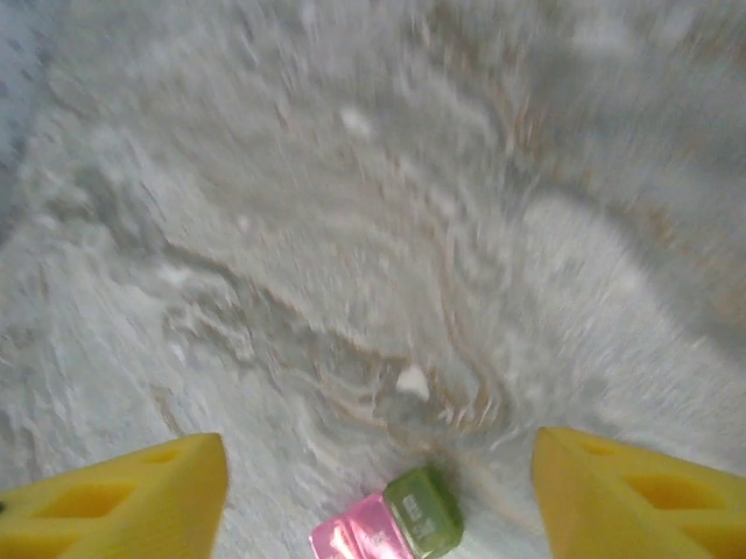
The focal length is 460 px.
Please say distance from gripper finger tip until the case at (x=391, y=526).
~177 millimeters
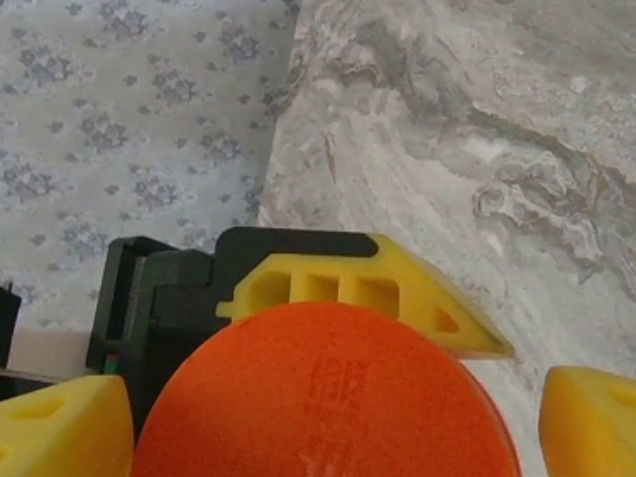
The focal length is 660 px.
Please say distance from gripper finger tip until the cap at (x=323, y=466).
~14 millimeters
